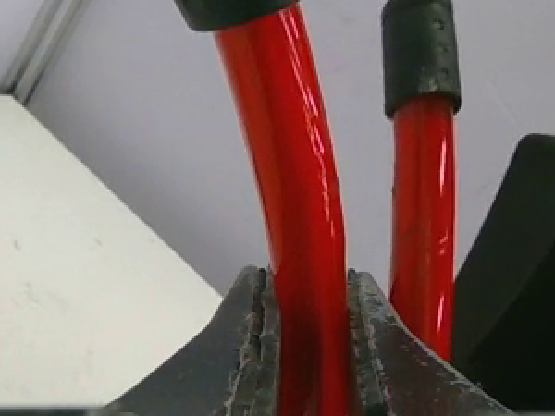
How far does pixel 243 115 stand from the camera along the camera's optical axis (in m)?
0.104

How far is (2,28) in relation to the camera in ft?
2.588

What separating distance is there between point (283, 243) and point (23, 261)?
545 millimetres

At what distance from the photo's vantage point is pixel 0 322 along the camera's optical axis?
54.6 cm

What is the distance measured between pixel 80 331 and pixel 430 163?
0.488 metres

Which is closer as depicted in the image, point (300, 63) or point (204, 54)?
point (300, 63)

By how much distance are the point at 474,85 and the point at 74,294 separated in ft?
1.285

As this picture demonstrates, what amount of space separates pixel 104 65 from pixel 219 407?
2.566ft

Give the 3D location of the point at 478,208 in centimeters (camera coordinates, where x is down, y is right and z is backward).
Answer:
(0.0, 18.4, -65.6)

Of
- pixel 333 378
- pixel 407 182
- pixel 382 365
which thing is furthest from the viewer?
pixel 407 182

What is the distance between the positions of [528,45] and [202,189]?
36.2 cm

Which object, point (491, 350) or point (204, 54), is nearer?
point (491, 350)

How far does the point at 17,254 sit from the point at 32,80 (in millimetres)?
308

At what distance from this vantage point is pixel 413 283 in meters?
0.142

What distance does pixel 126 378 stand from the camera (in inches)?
22.54

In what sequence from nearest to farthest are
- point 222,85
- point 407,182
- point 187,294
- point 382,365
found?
1. point 382,365
2. point 407,182
3. point 187,294
4. point 222,85

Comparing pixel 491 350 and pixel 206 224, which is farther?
pixel 206 224

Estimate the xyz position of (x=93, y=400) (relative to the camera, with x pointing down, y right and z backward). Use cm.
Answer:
(14.0, -13.3, -53.5)

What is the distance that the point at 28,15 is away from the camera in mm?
805

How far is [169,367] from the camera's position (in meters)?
0.094

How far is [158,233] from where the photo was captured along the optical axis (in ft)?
2.675

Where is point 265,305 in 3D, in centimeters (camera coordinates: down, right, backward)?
(1.6, -0.2, -12.0)

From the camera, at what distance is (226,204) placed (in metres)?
0.774
